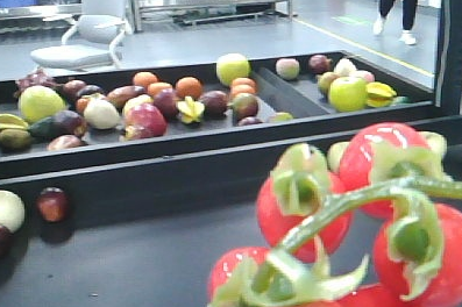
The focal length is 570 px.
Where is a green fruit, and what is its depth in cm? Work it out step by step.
Pixel: (40, 102)
Opposite edges: (33, 86), (47, 116)
Span in the image = sqrt((47 - 33)**2 + (116 - 86)**2) = 33 px
Actual span ~ 8.2 cm
Distance = focal length * actual span / span in the image = 570 * 8.2 / 33 = 141.6 cm
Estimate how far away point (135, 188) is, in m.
1.172
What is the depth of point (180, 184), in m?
1.205
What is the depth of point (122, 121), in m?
1.612
